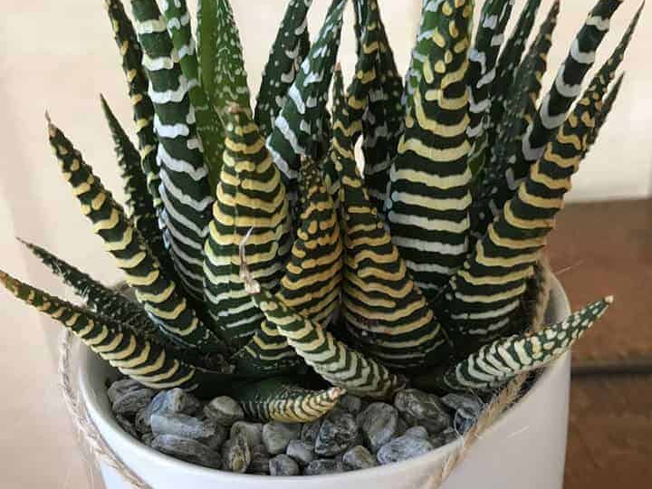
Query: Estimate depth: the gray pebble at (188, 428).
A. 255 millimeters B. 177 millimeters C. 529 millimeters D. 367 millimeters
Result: A.
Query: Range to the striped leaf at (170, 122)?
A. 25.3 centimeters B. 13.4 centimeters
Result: A.
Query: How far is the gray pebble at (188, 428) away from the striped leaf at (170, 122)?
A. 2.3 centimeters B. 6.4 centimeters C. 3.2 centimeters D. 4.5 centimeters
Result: B.
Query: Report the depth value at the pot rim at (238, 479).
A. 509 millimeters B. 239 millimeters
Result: B.
